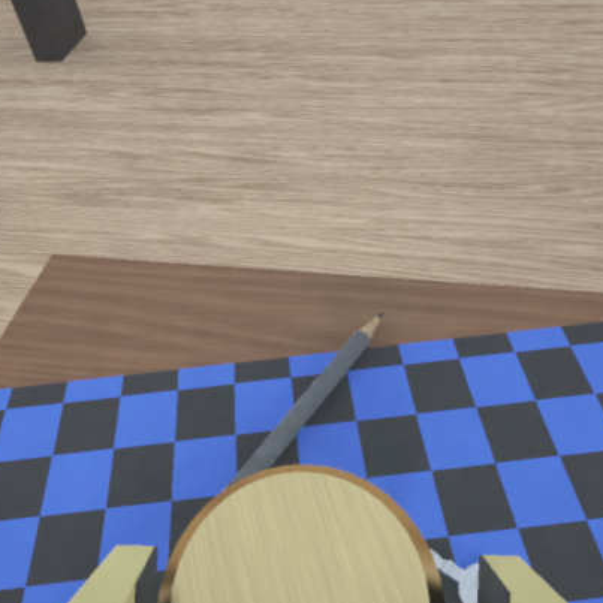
How far does the hand need to go straight ahead to be even with the pen @ (307,403)?
About 158 mm.
distance from fingertips to the can @ (301,575)?
About 6 mm.
Which vertical way does the arm shift, in its camera's picture, to aim straight at the pen @ (307,403)?
Up.
up or down in the picture so the gripper points at the spot at (196,300)
Up.
Is the spot at (452,307) to the gripper's left or to its right?
Right.
State whether the spot at (225,422) appears left or right of the gripper.
Left.
The spot at (196,300) — depth?
About 358 mm.
